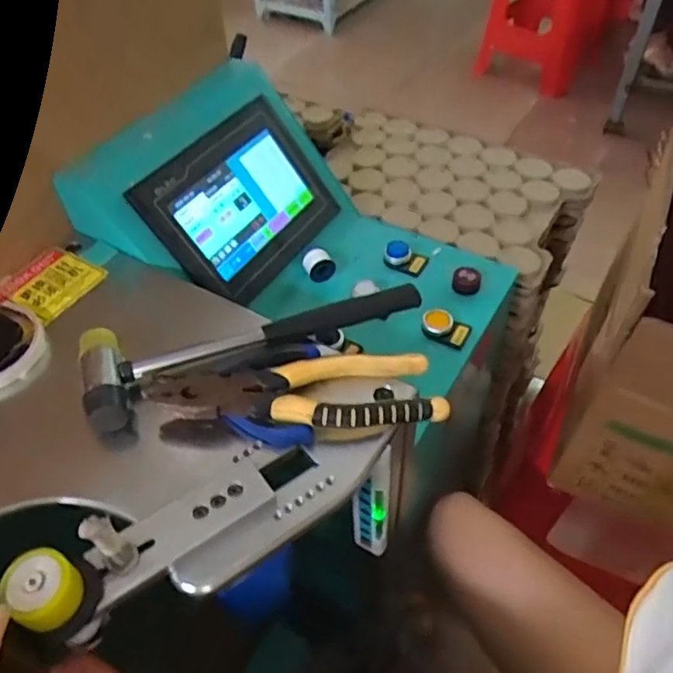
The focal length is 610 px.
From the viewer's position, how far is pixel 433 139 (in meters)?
0.83

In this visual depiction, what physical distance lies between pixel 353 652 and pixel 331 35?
240.7 centimetres

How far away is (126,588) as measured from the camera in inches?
13.51

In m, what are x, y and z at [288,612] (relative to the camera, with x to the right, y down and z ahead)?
(-0.078, 0.450, 0.992)

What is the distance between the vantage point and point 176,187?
55.5 centimetres

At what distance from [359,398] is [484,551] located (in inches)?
10.56

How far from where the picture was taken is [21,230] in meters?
0.64

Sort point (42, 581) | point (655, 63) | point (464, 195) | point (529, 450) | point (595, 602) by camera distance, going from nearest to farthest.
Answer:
point (42, 581)
point (595, 602)
point (464, 195)
point (529, 450)
point (655, 63)

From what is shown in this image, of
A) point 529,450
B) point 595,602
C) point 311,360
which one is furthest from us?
point 529,450

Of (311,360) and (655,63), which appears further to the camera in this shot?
(655,63)

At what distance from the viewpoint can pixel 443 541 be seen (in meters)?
0.64

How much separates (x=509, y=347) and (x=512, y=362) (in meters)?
0.03

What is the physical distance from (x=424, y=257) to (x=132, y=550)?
0.43 metres

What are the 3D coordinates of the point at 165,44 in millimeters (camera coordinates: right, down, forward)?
(-168, -287, 597)

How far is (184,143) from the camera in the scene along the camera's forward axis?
0.57m

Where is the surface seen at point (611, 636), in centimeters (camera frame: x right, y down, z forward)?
(25.1, 27.4, 55.4)

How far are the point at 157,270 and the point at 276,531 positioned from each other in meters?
0.27

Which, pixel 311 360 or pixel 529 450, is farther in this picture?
pixel 529 450

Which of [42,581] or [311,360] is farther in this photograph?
[311,360]

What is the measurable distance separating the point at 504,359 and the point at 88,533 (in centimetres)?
58.5

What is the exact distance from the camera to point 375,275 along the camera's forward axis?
0.65 m

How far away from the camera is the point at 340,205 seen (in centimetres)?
69.2

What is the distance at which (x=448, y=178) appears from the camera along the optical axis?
2.541ft
